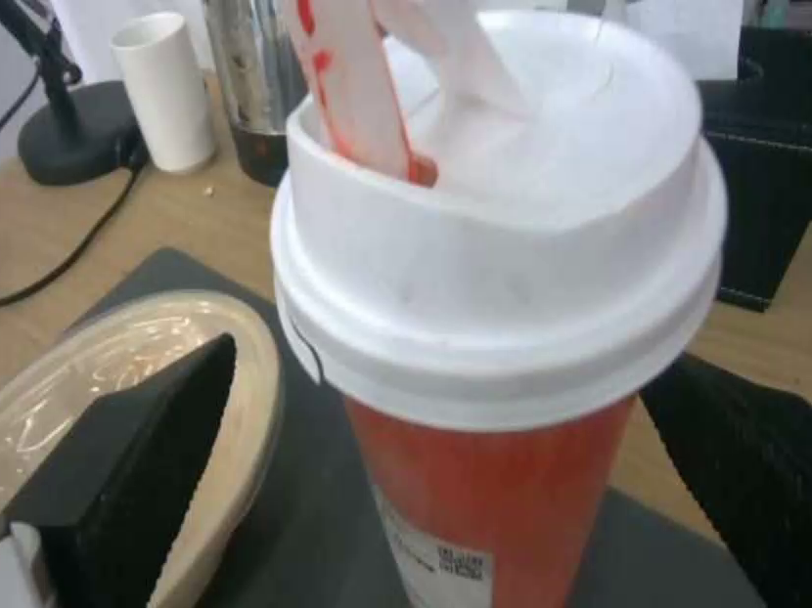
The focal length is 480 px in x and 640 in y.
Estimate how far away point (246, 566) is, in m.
0.248
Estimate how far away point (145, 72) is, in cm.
42.8
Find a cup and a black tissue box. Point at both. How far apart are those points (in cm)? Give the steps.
Cup: at (153, 47), depth ≈ 41.9 cm
Black tissue box: at (775, 123), depth ≈ 27.4 cm
Offset in the image plane ≈ 44.7 cm
Depth offset = 41.9 - 27.4 = 14.5 cm
Straight-line distance = sqrt(offset in the image plane^2 + depth offset^2) = sqrt(44.7^2 + 14.5^2) = 47.0 cm
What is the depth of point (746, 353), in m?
0.301
